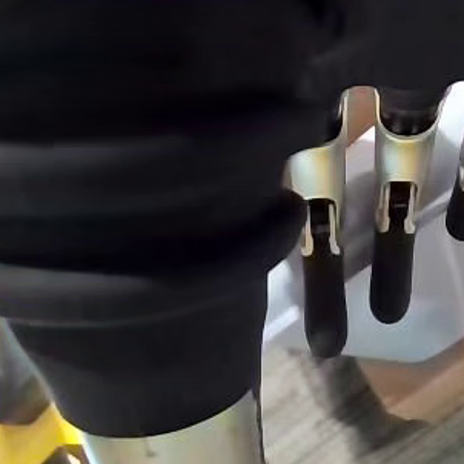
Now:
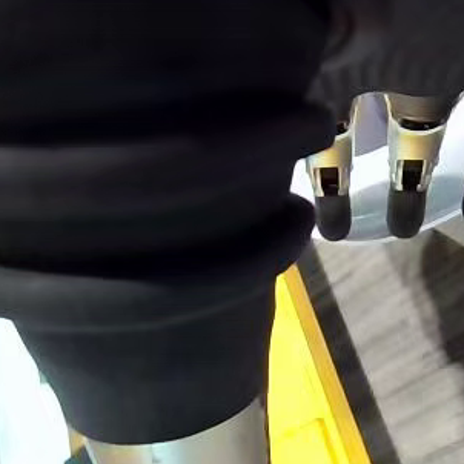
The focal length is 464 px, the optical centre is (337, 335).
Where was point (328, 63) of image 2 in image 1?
on the gripper
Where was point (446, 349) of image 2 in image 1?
[337, 415]
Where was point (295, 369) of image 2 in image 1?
out of view
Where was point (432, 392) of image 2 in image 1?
[328, 462]
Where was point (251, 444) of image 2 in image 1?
on the gripper
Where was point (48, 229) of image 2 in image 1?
on the gripper
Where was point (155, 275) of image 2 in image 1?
on the gripper
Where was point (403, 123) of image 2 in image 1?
on the gripper
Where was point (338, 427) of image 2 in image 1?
out of view
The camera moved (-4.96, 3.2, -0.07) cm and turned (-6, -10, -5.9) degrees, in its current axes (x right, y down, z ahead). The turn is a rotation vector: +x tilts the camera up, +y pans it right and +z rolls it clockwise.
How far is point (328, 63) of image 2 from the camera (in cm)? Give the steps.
In image 1: it moves with the camera, so can't triangulate
Estimated depth: about 6.0 cm
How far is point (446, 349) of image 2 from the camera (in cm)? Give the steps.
In image 1: (337, 415)
Lens distortion: small
Corrected for the turn = (337, 415) rotated by (6, 10, 5.9) degrees = (412, 370)
Shift in x = 412 - 446 = -34 px
Pixels from centre = 412 - 337 = 75 px
Depth = (focal length * move right - pixels from centre * move ahead) / shift = (464 * (-4.96) - 75 * (-0.07)) / (-34) = (-2301.44 - (-5.25)) / (-34) = -2296.19 / (-34) = 67.5 cm
